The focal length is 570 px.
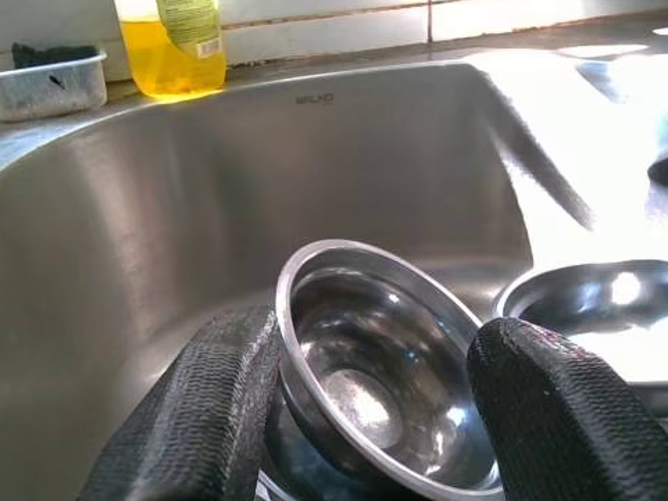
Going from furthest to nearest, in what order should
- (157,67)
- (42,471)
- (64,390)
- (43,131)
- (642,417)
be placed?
1. (157,67)
2. (43,131)
3. (64,390)
4. (42,471)
5. (642,417)

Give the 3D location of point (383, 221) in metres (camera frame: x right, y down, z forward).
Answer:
(0.043, -0.025, 0.491)

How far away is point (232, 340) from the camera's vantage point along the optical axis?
0.08 meters

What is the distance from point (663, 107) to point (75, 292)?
398 millimetres

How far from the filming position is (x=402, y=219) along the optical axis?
0.49 metres

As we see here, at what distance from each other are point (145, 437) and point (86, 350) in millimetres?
311

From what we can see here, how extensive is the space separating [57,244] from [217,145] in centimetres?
14.8

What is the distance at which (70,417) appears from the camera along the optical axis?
302 mm

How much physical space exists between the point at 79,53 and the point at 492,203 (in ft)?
1.15

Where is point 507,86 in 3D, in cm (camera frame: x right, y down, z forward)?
(13.5, -12.7, 44.5)

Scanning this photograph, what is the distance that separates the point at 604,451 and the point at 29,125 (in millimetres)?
406

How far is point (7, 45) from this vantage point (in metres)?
0.44

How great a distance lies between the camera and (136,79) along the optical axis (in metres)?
0.42

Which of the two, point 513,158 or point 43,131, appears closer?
point 43,131

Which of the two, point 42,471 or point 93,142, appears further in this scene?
point 93,142

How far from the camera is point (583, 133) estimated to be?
0.43 meters

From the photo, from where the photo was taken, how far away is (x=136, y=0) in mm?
390

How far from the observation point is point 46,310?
30.4 cm

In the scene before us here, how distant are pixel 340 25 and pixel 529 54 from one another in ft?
0.52

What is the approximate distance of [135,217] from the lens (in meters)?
0.39

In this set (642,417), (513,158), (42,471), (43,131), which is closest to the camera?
(642,417)

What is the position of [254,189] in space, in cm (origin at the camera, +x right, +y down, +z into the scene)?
(-6.3, -4.8, 45.0)

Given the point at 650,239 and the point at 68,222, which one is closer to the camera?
the point at 68,222
